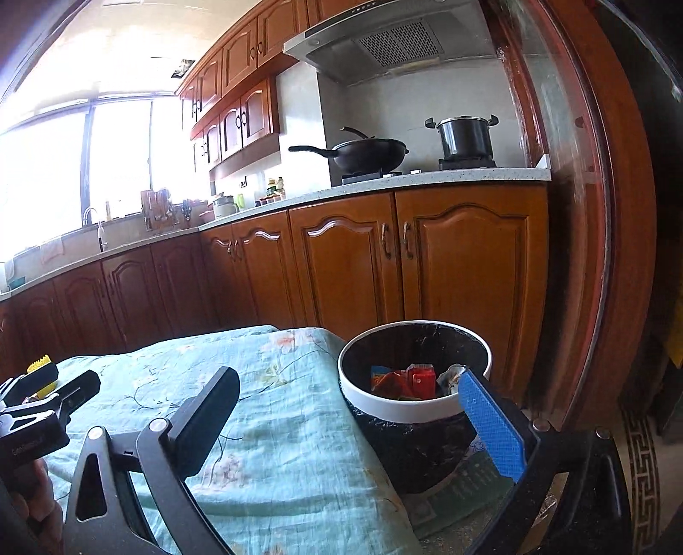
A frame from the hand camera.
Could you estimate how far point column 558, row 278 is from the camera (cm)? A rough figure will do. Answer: Roughly 60 centimeters.
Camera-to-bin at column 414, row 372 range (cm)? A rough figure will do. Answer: The depth is 34 centimeters.
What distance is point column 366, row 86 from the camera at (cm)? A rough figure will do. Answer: Point column 366, row 86 sits about 114 centimeters away.
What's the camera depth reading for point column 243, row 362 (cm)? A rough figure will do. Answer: That's 40 centimeters.
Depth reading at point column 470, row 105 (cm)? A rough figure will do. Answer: Its depth is about 91 centimeters.
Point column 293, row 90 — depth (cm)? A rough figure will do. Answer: Estimated at 112 centimeters.
